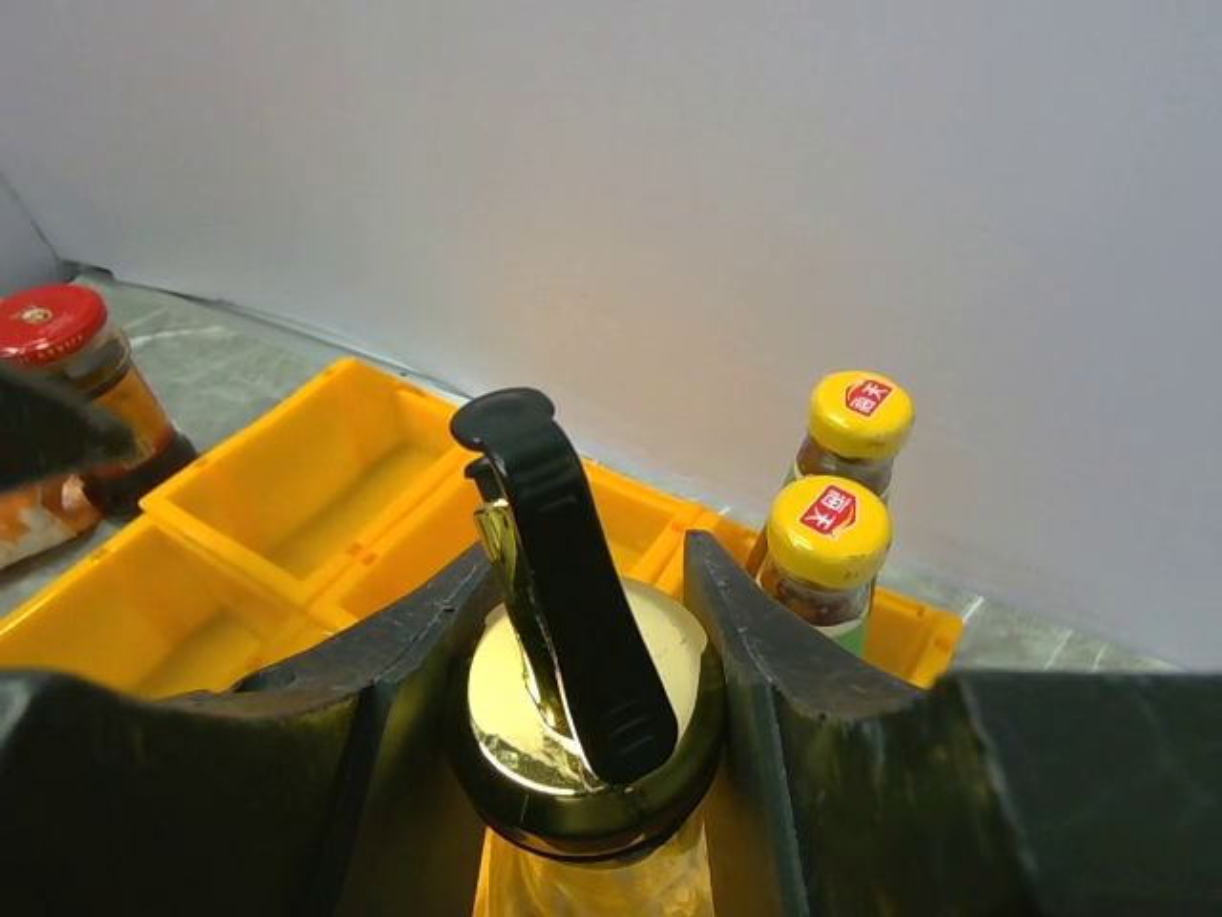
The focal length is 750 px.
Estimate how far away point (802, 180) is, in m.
0.328
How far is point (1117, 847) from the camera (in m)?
0.029
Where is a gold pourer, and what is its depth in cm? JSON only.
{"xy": [587, 696], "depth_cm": 8.3}
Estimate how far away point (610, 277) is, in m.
0.418
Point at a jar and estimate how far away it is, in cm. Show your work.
Location: (829, 526)
Edge pixels: (768, 545), (877, 572)
Span in pixels = √((877 - 768)² + (572 - 545)²) = 112 px
Actual span ≈ 3.0 cm
Depth = focal length × actual span / span in pixels = 750 × 3.0 / 112 = 20.1 cm
